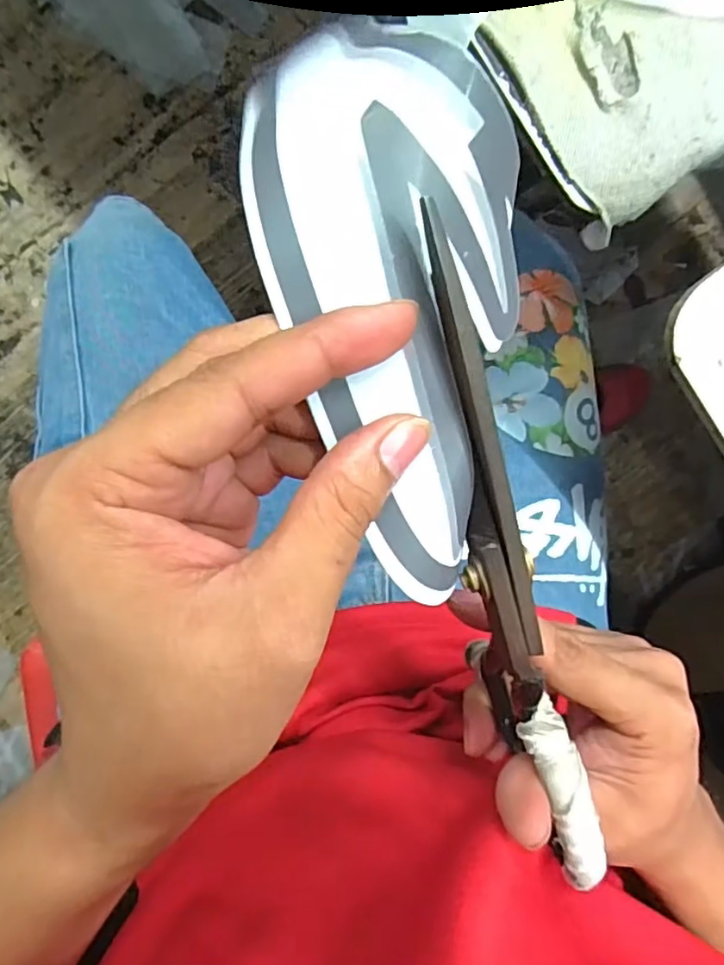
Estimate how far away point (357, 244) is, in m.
0.151
